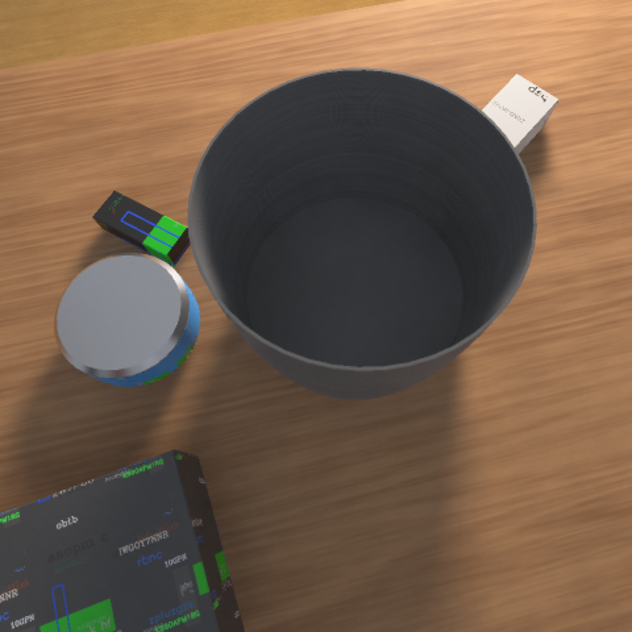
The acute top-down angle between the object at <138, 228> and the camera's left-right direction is 30 deg.
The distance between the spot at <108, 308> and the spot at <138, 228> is 2.8in.
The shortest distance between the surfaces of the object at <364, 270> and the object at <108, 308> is 1.1in.
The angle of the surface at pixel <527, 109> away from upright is 90 deg.
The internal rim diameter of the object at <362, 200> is 6.5in.
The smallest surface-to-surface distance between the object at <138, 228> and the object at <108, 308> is 0.3in.
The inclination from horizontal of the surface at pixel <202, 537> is 89 deg.
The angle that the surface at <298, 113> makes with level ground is 89 deg.
